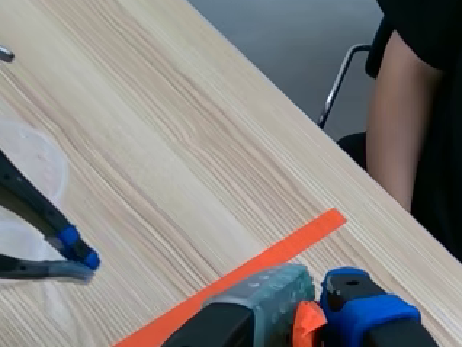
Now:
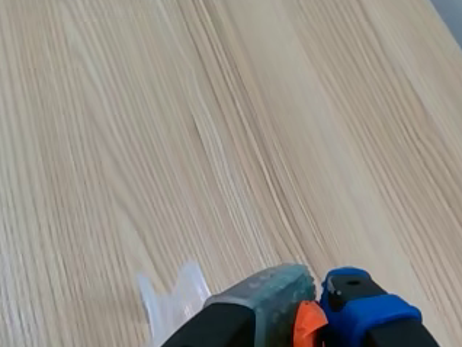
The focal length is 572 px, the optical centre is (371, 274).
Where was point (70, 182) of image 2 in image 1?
out of view
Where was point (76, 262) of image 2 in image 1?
out of view
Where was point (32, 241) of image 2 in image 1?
out of view
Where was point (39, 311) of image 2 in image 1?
out of view
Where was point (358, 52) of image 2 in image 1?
out of view
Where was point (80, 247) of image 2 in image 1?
out of view
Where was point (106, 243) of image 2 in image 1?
out of view
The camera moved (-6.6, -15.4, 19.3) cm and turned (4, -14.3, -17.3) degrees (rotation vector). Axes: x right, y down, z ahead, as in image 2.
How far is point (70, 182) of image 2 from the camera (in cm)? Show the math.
In image 1: out of view, so can't triangulate
Depth by eye: about 34.6 cm
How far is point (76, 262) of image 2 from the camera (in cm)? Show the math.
In image 1: out of view, so can't triangulate
Depth by eye: about 32.4 cm
